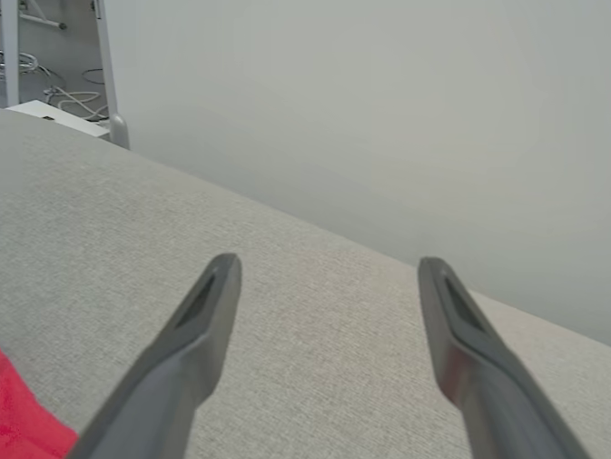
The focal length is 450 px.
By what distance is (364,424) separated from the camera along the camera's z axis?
0.29 metres

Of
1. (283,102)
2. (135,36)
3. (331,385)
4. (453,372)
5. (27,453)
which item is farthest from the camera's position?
(135,36)

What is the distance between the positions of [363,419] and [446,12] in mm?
441

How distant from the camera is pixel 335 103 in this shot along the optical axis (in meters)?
0.63

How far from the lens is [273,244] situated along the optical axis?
0.44 metres

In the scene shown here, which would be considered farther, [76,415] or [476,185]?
[476,185]

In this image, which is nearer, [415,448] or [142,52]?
[415,448]

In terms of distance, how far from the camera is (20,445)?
242 mm

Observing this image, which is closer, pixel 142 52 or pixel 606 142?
pixel 606 142

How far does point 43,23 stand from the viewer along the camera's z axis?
2.25 metres

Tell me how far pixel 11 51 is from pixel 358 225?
1.15 metres

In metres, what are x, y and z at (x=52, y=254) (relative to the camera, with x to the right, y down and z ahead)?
(-0.215, 0.021, 0.378)

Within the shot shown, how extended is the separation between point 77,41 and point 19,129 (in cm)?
185.4

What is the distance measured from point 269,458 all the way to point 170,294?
0.498 feet

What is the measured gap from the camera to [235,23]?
0.66m

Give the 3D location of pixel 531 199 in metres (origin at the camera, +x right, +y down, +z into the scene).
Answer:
(0.279, -0.037, 0.544)

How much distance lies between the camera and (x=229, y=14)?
2.153 feet

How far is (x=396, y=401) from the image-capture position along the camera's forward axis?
1.012 feet

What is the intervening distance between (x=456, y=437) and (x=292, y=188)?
1.687 feet

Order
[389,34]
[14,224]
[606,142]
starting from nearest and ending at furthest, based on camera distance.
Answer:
[14,224]
[606,142]
[389,34]

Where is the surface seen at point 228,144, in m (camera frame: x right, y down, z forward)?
(-0.136, -0.151, 0.785)

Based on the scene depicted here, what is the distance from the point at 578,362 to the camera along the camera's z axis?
1.233 feet

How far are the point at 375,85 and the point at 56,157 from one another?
0.40m
